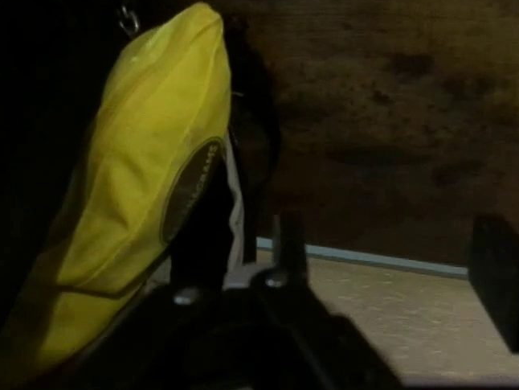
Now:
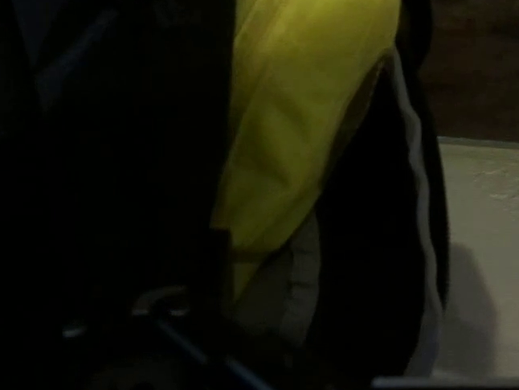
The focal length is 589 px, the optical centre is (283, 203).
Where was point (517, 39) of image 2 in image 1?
[348, 163]
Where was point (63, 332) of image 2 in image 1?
on the gripper
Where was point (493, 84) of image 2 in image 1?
[335, 198]
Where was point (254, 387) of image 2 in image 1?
on the gripper
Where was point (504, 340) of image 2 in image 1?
out of view
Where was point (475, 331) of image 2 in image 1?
out of view
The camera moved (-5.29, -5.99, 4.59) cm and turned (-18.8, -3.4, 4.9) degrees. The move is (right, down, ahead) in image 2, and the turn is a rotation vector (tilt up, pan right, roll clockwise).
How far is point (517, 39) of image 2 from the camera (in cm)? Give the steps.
Match in image 1: (348, 163)
Lens distortion: small
With the camera's turn undone = (348, 163) rotated by (18.8, 3.4, -4.9) degrees = (378, -52)
Shift in x = 378 - 517 = -139 px
Pixels from centre = 378 - 283 = 95 px
Depth = (focal length × move right - pixels from centre × move ahead) / shift = (589 × (-5.29) - 95 × 4.59) / (-139) = (-3115.81 - 436.05) / (-139) = -3551.86 / (-139) = 25.6 cm
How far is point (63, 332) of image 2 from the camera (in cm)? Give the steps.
Match in image 1: it moves with the camera, so can't triangulate
Estimated depth ≈ 10.4 cm
